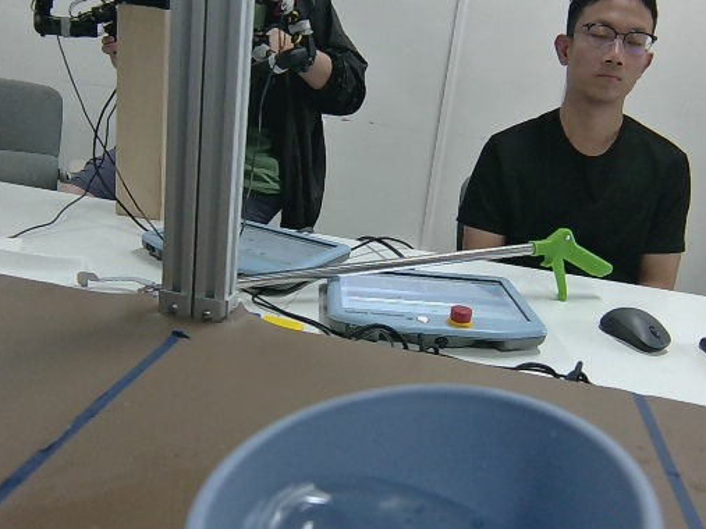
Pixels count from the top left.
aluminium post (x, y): (x=206, y=117)
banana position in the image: not found
